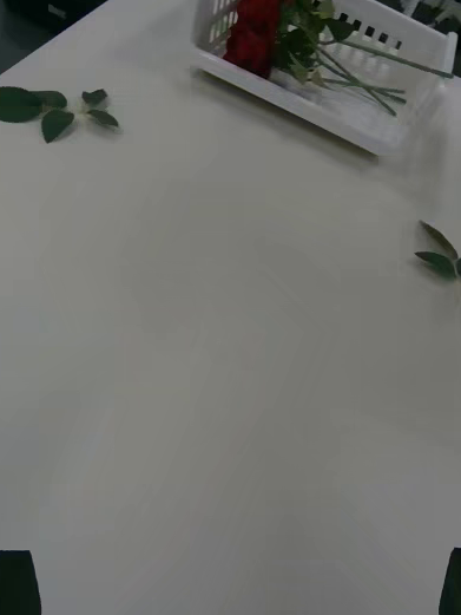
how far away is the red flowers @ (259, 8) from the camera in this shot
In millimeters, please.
658 millimeters from the camera.

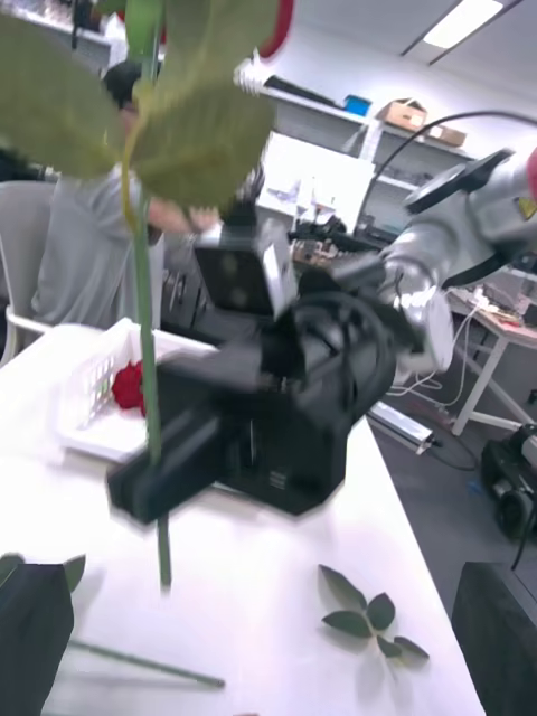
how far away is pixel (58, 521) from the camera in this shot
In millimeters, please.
524 millimeters from the camera.

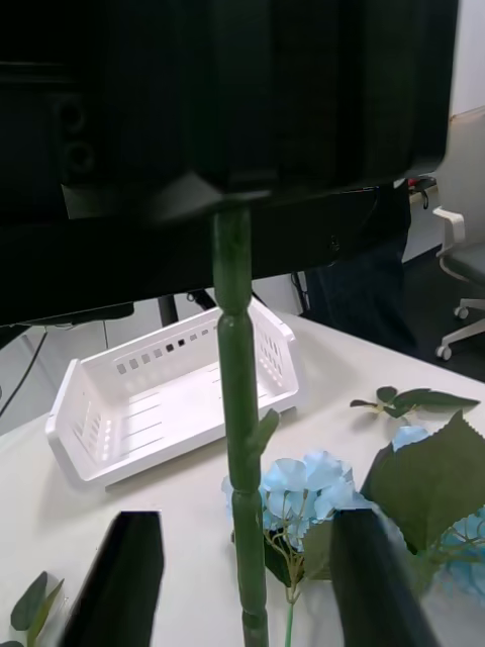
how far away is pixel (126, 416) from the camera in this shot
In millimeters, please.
723 millimeters from the camera.

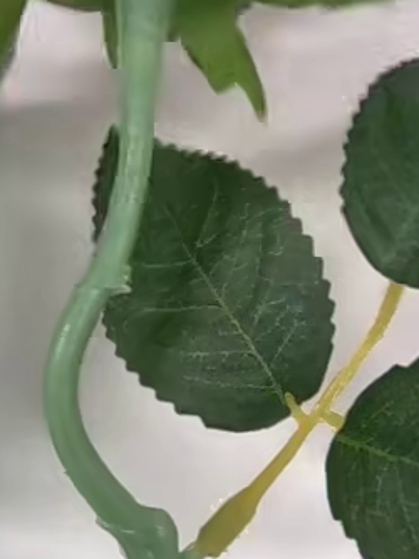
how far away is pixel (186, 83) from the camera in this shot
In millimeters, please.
155 millimeters from the camera.

